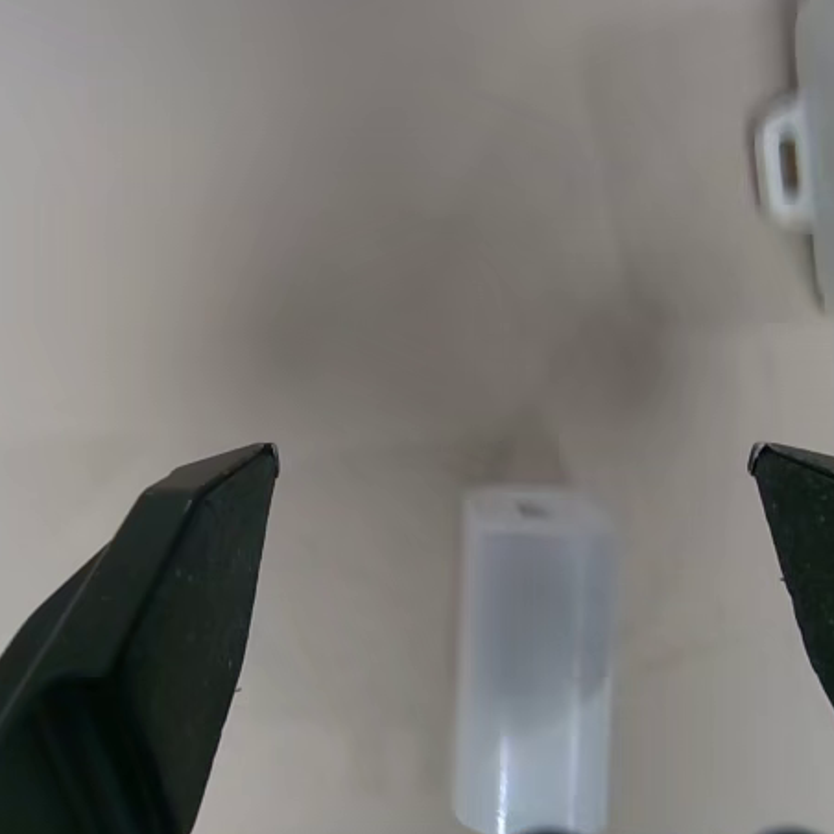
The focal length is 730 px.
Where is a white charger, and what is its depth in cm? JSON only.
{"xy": [534, 659], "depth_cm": 12.7}
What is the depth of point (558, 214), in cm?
13.3
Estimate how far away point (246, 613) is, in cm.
8.8
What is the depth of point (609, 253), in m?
0.133
